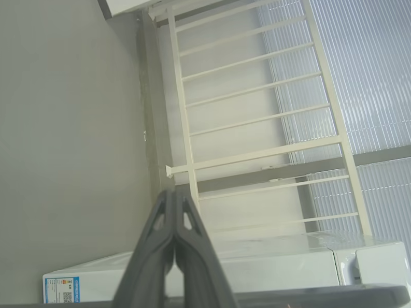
Q: Am I right that the surface at (105, 163) is closer to the camera than the surface at (33, 138), or not?
A: no
Q: How far off is the surface at (32, 175) from whoever took this picture in centimeters? Reply in plain English.
A: About 61.1 cm from the camera.
Q: depth check: the surface at (151, 164) vs the surface at (102, 195), which is farther
Reply in plain English.
A: The surface at (151, 164), by depth.
Q: Give the depth of the surface at (15, 115) relative to the camera. Answer in centimeters. Reply in plain English.
A: Close to 60.1 cm.
Q: Tell me how far it is between the surface at (15, 115) and the surface at (102, 195). Answer in centimeters. Reply in plain English.
A: Roughly 37.7 cm.
Q: Where along the depth axis is the surface at (28, 300), counting from the camera in centimeters? Reply in plain English.
A: Somewhere near 53.2 cm.
Q: Not the pixel distance, the real one: how far is the surface at (105, 163) from the surface at (28, 300) in centimeters? Reply in plain English.
A: About 49.0 cm, straight-line.
